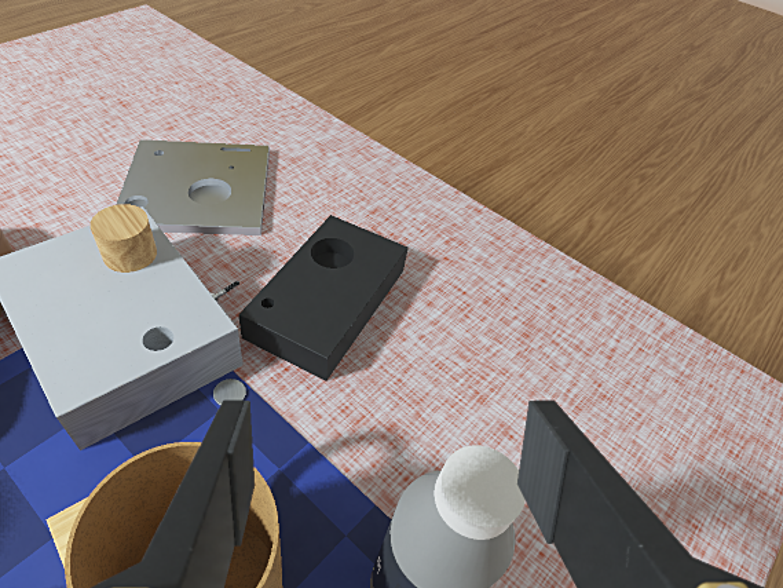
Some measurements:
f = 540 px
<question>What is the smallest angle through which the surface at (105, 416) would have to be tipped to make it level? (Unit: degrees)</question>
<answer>90</answer>
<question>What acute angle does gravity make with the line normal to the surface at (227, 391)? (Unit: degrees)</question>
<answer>0</answer>
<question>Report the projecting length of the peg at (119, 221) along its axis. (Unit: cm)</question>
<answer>3</answer>
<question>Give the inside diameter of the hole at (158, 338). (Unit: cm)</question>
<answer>2</answer>
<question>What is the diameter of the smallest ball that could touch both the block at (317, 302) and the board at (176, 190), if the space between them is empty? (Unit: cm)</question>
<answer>5</answer>
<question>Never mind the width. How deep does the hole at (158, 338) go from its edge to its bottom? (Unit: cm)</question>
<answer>2</answer>
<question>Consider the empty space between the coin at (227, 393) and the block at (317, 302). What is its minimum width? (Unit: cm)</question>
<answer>3</answer>
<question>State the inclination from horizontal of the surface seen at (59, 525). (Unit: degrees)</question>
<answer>1</answer>
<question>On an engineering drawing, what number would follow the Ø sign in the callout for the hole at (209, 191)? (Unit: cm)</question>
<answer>4</answer>
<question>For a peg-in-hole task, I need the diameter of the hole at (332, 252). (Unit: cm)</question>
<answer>3</answer>
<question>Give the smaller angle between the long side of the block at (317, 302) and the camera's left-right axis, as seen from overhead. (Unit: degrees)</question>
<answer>64</answer>
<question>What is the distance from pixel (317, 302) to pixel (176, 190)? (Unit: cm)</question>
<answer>20</answer>
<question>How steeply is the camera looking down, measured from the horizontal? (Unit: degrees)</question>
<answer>47</answer>
